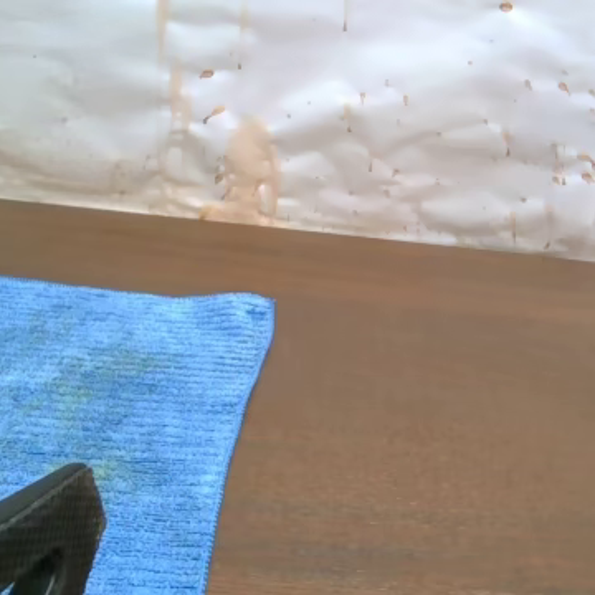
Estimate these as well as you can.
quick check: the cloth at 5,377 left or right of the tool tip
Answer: Left.
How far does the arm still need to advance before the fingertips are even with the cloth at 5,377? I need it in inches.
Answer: 8.0 in.
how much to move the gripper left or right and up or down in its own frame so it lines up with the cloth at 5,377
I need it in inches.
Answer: 9.4 in left / 5.0 in down.
